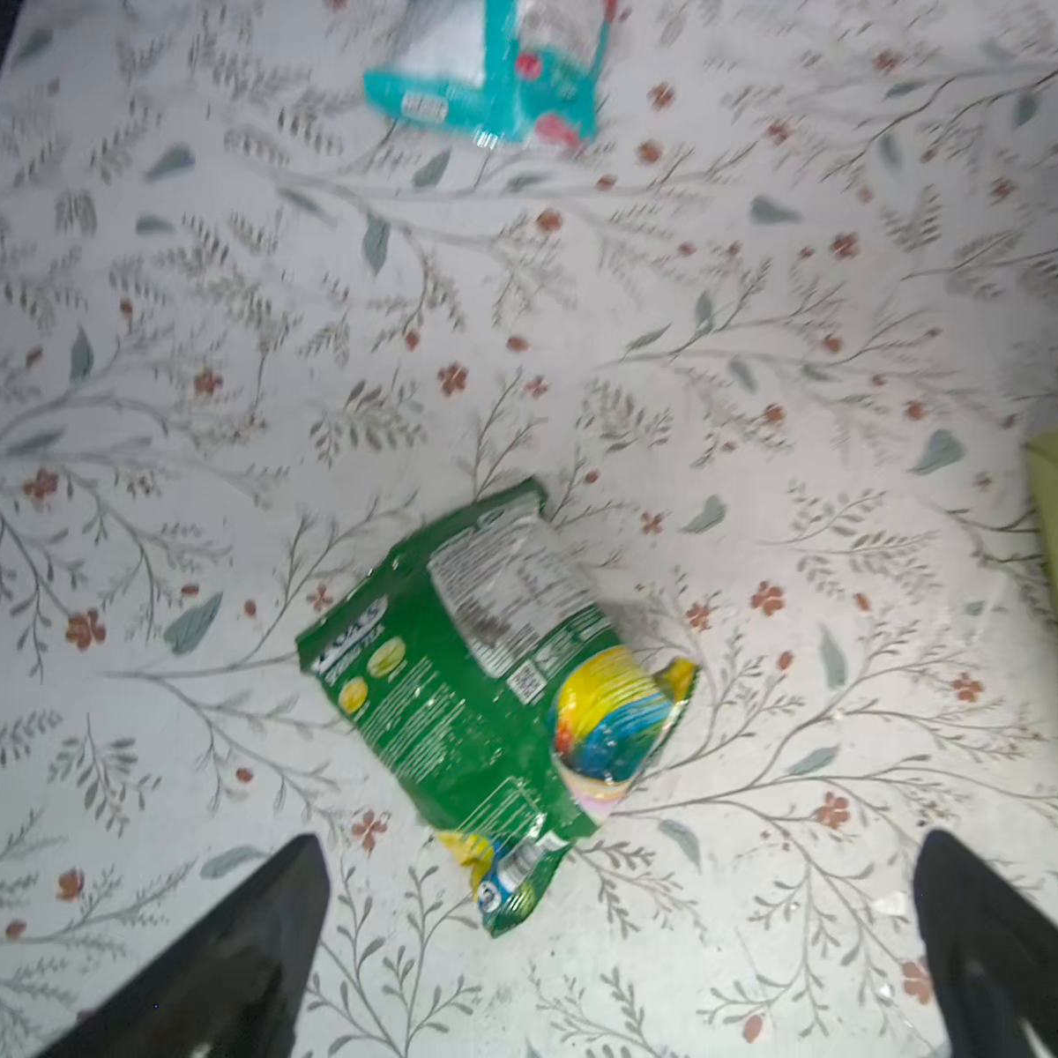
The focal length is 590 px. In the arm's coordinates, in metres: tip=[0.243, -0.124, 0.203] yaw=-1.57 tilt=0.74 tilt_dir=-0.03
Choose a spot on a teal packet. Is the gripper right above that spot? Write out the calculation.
Teal packet: at (491, 71)
Spot straight below the gripper: (599, 775)
Offset right in the picture ≈ -0.062 m
Offset up in the picture ≈ 0.341 m
Picture right, in the arm's axes = (cos(yaw), sin(yaw)) = (cos(-1.57), sin(-1.57)) = (0.001, -1.000)
Picture up, in the arm's axes = (-sin(yaw), cos(yaw)) = (1.000, 0.001)
Move = offset right × picture right + offset up × picture up = -0.062 × (0.001, -1.000) + 0.341 × (1.000, 0.001) = (0.341, 0.062) m
New position = tip + move = (0.243, -0.124) + (0.341, 0.062) = (0.584, -0.062) m
Distance to move = √(0.341² + 0.062²) = 0.347 m
Lined up (within 0.02 m)? 0.347 ≥ 0.02, so no
